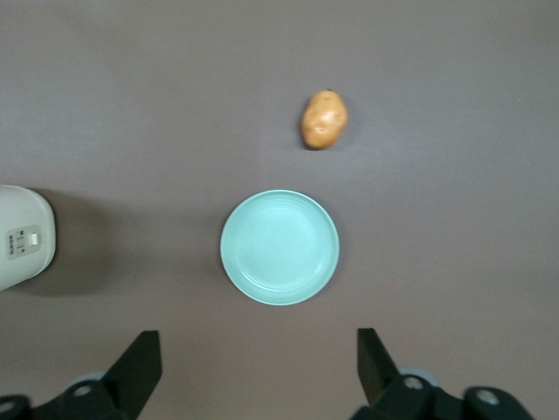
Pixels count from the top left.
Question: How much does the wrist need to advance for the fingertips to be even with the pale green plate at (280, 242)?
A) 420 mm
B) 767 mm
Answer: A)

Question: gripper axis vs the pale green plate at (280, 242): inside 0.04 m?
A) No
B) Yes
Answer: A)

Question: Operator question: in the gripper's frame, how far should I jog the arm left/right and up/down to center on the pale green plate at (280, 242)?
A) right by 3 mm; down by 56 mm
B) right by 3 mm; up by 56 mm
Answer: A)

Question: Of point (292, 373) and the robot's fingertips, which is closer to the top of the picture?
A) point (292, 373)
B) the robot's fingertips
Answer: B)

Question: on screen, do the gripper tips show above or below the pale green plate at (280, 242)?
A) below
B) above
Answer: A)

